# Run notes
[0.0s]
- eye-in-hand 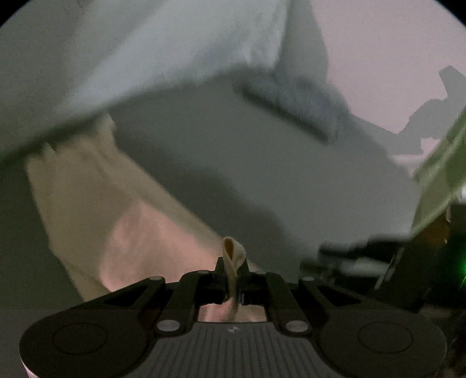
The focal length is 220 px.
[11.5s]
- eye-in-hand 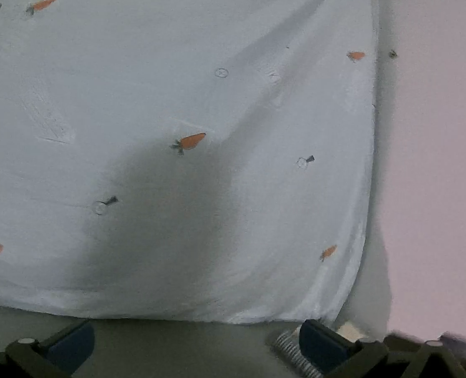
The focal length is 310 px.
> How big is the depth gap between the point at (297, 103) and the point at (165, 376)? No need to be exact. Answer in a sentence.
The point at (297, 103) is more remote from the camera than the point at (165, 376) by 24 centimetres.
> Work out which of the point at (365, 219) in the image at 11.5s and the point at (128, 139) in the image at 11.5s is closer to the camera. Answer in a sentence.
Looking at the point at (365, 219) in the image at 11.5s and the point at (128, 139) in the image at 11.5s, what sits nearer the lens is the point at (128, 139) in the image at 11.5s.
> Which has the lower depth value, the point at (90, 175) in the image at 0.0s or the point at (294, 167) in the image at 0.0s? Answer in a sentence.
Of the point at (90, 175) in the image at 0.0s and the point at (294, 167) in the image at 0.0s, nearest the camera position is the point at (90, 175) in the image at 0.0s.
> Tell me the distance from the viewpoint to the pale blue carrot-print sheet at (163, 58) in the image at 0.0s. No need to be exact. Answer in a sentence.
Relative to the camera, the pale blue carrot-print sheet at (163, 58) in the image at 0.0s sits at a depth of 39 centimetres.
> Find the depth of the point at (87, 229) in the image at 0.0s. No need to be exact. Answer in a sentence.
The point at (87, 229) in the image at 0.0s is at a depth of 24 centimetres.
